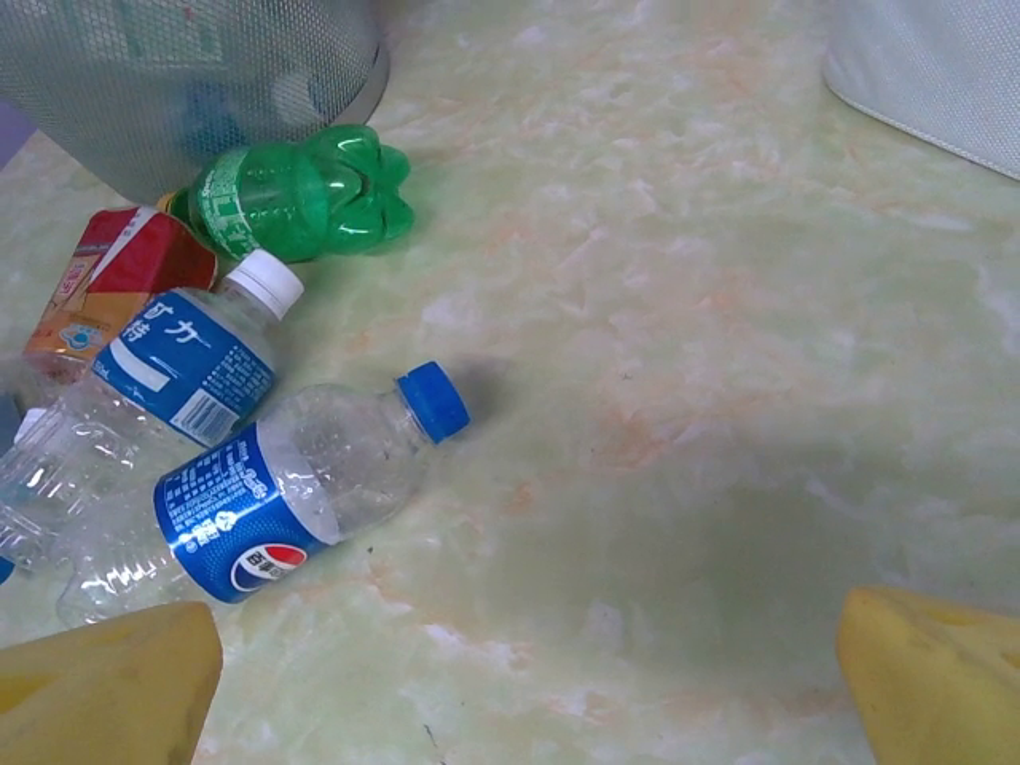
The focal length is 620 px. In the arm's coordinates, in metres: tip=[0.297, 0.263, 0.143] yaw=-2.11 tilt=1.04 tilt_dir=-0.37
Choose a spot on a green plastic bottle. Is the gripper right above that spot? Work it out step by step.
Green plastic bottle: at (313, 198)
Going straight down, the gripper lands at: (642, 709)
Offset right in the image ≈ -0.120 m
Offset up in the image ≈ 0.217 m
Image right, in the arm's axes = (cos(yaw), sin(yaw)) = (cos(-2.11), sin(-2.11)) = (-0.513, -0.858)
Image up, in the arm's axes = (-sin(yaw), cos(yaw)) = (0.858, -0.513)
Move = offset right * image right + offset up * image up = -0.120 * (-0.513, -0.858) + 0.217 * (0.858, -0.513) = (0.248, -0.008) m
New position = tip + move = (0.297, 0.263) + (0.248, -0.008) = (0.545, 0.255) m
Distance to move = sqrt(0.248^2 + (-0.008)^2) = 0.248 m
Lined up (within 0.02 m)? 0.248 >= 0.02, so no
